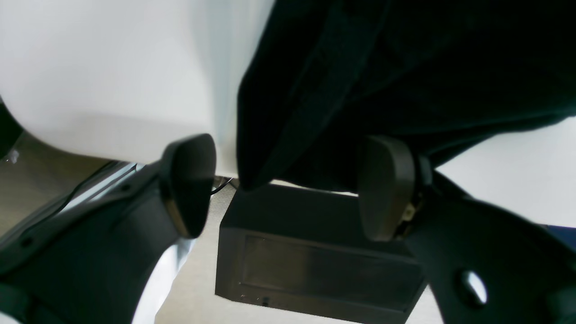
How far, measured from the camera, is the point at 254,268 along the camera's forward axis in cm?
52.5

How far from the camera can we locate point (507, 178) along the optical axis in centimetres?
11.8

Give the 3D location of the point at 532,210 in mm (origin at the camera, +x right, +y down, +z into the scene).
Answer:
(123, 23, 123)

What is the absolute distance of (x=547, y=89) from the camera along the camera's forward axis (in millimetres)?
98

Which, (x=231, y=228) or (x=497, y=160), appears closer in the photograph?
(x=497, y=160)

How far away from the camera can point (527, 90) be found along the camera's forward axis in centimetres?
9.9

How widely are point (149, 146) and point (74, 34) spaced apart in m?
0.058

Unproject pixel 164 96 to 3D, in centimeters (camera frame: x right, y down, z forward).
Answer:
(-6.1, -3.2, 11.5)

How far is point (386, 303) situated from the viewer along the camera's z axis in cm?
53.5

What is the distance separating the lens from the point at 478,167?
11.7 cm

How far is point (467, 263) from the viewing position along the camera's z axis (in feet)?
0.203

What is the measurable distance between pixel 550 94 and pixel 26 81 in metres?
0.240

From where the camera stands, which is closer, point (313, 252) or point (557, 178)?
point (557, 178)

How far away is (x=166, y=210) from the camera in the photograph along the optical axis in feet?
0.254

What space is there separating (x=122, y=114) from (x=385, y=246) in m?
0.501

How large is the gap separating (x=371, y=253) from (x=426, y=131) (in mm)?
449

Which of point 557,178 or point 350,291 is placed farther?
point 350,291

